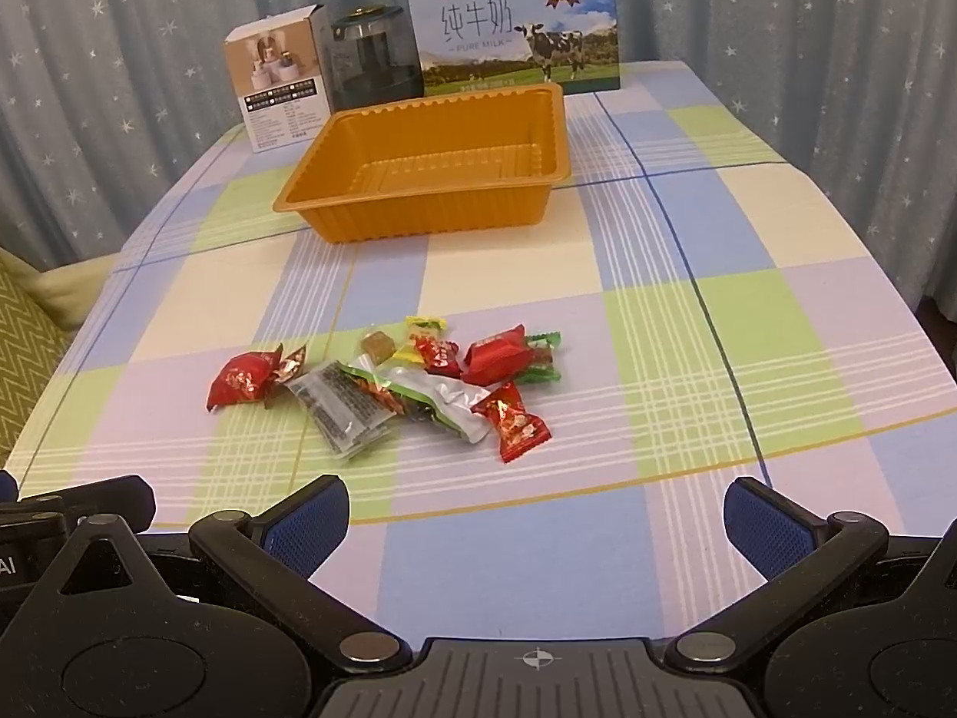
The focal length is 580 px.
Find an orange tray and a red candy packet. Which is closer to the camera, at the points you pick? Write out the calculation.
Orange tray: at (459, 160), depth ≈ 62.6 cm
Red candy packet: at (523, 431), depth ≈ 34.6 cm
Compare the depths: 34.6 < 62.6
Closer to the camera: red candy packet
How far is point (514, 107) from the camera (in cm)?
60.6
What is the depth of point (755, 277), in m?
0.440
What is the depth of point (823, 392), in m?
0.349
